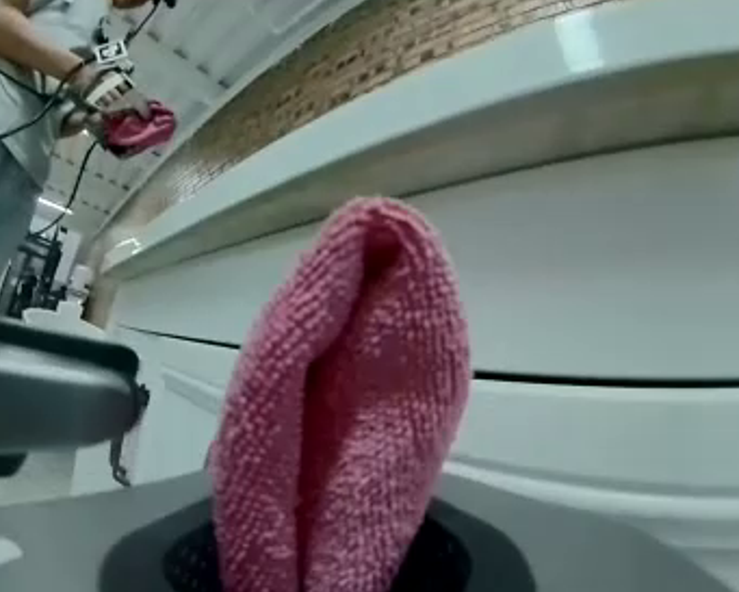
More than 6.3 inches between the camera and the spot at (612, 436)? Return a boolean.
False
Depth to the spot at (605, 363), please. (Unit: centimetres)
The depth is 10.0 centimetres.
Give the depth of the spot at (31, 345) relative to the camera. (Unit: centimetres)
Somewhere near 11.9 centimetres.
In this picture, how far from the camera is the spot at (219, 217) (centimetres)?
About 23.5 centimetres from the camera.
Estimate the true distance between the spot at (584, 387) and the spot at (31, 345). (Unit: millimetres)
Looks like 251 millimetres.
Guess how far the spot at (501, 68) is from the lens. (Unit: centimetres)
Approximately 11.3 centimetres.
